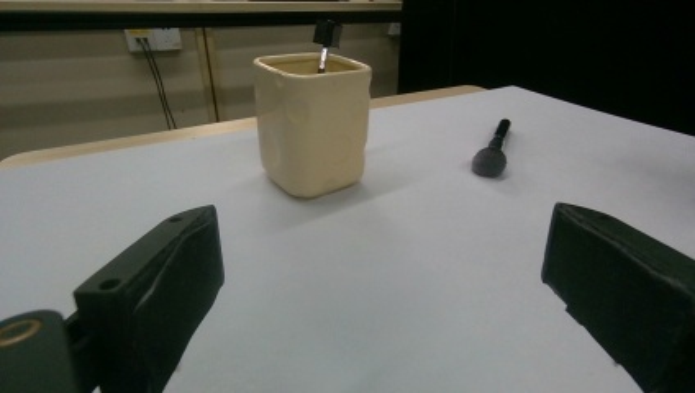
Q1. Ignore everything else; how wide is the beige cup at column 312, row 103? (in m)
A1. I'd say 0.095 meters.

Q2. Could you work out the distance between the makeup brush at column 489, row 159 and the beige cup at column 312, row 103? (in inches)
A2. Roughly 7.8 inches in a straight line.

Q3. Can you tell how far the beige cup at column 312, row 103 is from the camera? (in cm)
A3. 26.7 centimeters from the camera.

